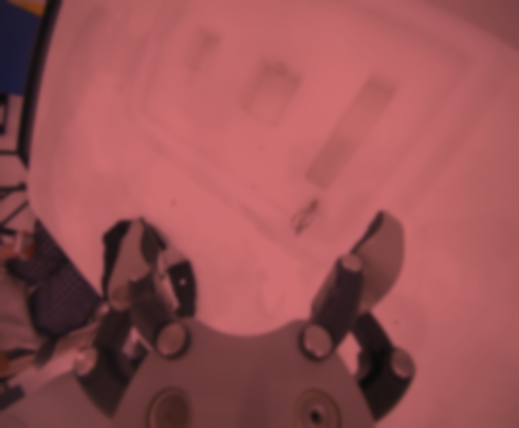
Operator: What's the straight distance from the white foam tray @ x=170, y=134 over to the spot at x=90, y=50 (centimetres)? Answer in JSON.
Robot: {"answer_cm": 25.5}
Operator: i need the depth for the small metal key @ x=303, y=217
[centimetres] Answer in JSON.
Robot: {"answer_cm": 18.4}
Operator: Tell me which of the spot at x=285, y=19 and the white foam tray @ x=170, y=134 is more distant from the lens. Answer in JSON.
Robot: {"answer": "white foam tray @ x=170, y=134"}
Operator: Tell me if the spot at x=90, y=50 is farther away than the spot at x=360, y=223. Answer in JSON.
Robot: {"answer": true}
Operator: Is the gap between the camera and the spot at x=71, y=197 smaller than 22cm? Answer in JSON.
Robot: {"answer": false}
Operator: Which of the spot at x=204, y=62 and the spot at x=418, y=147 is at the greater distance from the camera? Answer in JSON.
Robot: {"answer": "spot at x=204, y=62"}
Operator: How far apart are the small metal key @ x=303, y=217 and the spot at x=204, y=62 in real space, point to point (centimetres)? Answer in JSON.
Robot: {"answer_cm": 19.7}
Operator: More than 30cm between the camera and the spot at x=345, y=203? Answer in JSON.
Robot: {"answer": false}
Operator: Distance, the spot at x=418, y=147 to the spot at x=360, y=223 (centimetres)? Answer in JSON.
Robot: {"answer_cm": 7.8}
